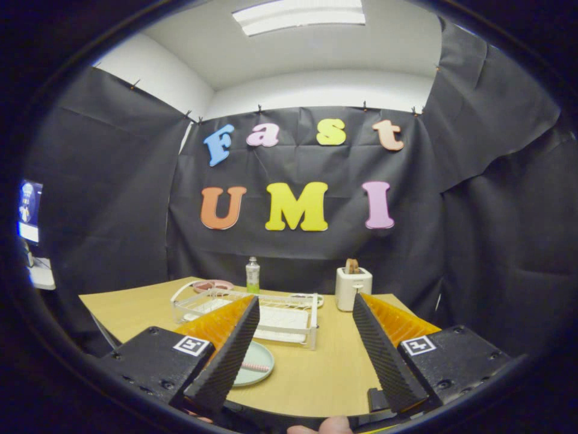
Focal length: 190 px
1. Distance of the white toaster seen at (353,288) from the lens?
620 millimeters
2. Find the distance between the pink plate seen at (212,283) and the camera.
880 millimeters
3. From where this photo was taken, how far away is the small bottle seen at (253,275)?
785 millimeters
